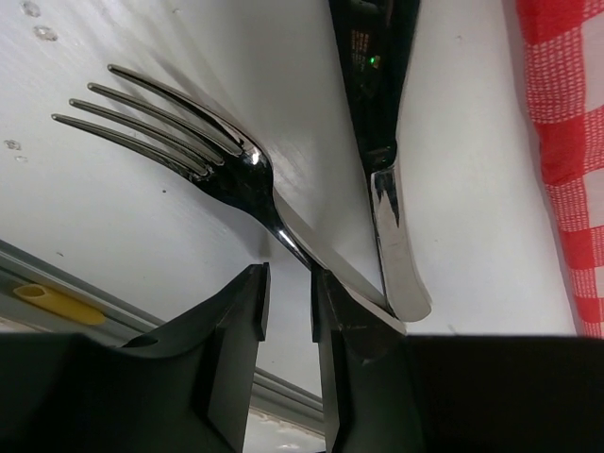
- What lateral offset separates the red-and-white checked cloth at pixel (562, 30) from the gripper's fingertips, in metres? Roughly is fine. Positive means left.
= -0.06
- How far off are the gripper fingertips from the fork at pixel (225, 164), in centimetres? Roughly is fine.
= 5
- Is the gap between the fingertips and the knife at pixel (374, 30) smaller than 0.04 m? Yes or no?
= no
